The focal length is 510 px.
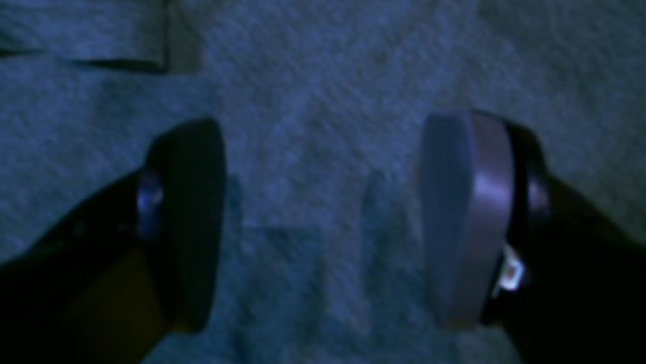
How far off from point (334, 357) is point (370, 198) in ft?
0.209

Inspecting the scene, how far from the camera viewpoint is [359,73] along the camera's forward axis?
0.204 metres

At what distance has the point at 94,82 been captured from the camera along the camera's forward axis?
20.1 centimetres

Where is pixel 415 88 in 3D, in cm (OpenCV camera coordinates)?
(3.8, -3.8, 20.4)

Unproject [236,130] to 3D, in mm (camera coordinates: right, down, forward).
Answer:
(-34, -20, 202)

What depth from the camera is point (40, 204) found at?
0.652 feet

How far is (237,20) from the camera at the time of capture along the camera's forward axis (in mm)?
204

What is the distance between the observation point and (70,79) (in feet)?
0.659

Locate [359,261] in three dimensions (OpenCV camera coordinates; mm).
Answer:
(15, 31, 199)

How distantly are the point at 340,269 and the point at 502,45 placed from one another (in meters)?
0.113

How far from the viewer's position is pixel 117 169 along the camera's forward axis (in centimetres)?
20.0

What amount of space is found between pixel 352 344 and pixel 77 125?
138 millimetres

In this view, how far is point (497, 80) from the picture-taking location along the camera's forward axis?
205 millimetres

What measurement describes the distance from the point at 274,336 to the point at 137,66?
0.387 feet

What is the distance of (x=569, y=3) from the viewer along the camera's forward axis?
207 mm

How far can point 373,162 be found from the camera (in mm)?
202

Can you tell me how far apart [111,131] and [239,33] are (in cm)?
6.3

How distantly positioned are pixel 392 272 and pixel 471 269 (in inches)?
4.44
